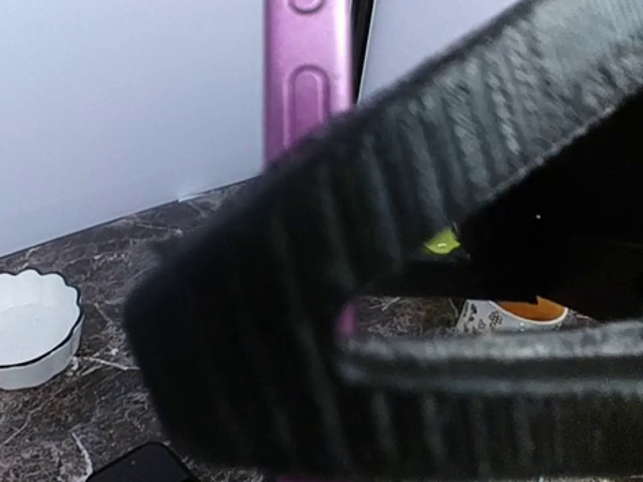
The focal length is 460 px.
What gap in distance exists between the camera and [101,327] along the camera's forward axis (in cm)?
42.7

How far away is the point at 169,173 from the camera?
669 millimetres

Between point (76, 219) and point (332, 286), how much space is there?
63.7 cm

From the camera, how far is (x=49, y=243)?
0.529m

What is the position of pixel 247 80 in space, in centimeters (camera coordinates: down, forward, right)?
(-25.6, 70.3, -11.7)

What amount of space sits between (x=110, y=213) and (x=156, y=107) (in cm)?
16.6

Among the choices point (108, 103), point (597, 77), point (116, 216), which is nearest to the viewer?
point (597, 77)

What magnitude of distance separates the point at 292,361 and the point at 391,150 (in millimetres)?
20

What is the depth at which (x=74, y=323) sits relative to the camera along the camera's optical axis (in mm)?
365

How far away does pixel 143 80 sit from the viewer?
22.35 inches

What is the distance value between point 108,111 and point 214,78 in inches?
6.85

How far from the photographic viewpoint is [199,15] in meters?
0.581

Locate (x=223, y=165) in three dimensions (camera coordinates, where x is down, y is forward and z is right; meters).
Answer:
(-0.124, 0.743, -0.160)

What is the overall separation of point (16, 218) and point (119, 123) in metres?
0.187

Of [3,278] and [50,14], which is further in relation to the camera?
[50,14]

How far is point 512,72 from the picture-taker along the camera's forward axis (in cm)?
3.6

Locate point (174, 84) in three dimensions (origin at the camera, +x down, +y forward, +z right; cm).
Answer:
(-22.1, 60.7, -20.6)

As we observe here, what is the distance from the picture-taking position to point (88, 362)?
0.385 metres

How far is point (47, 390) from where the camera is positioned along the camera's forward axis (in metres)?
0.347

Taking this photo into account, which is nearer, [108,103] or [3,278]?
[3,278]

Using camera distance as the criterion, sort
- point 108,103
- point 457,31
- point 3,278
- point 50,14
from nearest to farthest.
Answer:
point 3,278 → point 50,14 → point 108,103 → point 457,31

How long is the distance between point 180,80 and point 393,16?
1.370 feet

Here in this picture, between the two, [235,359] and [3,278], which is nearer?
[235,359]
